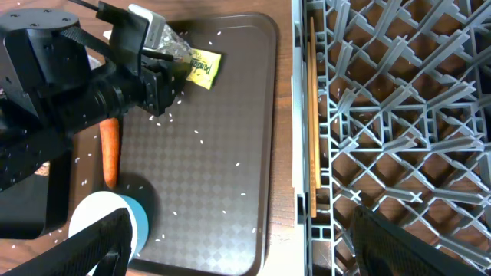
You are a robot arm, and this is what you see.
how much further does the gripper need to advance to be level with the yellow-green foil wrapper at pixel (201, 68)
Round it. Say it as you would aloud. Thirty-four centimetres
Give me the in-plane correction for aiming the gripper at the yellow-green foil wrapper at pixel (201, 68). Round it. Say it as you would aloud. Seven centimetres left / zero centimetres up
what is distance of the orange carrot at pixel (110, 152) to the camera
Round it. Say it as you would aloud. Forty-one centimetres
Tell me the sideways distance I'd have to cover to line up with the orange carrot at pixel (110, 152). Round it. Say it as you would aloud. Twenty-two centimetres left
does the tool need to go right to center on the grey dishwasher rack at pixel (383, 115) Yes
